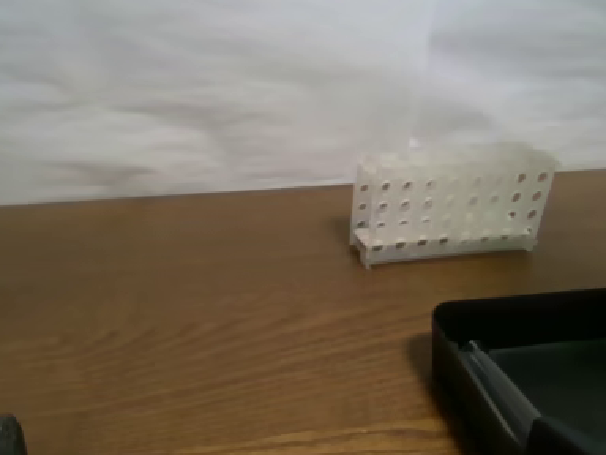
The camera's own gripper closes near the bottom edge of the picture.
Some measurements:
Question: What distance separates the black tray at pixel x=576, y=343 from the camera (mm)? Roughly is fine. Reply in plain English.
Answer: The distance between the lens and the black tray at pixel x=576, y=343 is 380 mm.

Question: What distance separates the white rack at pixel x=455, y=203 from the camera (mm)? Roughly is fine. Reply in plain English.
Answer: The distance between the lens and the white rack at pixel x=455, y=203 is 466 mm.

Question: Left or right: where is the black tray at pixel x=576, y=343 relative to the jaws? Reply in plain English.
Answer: From the hand's current position, the black tray at pixel x=576, y=343 is to the right.

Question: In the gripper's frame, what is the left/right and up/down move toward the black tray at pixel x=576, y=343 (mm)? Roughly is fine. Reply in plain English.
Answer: Aligning the claw with the black tray at pixel x=576, y=343 in the gripper frame takes 213 mm right and 151 mm down.

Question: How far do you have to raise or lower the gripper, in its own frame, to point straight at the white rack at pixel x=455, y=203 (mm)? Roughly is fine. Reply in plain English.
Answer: The TCP, moving up or down in the gripper's frame to center on the white rack at pixel x=455, y=203, needs to go 87 mm down.

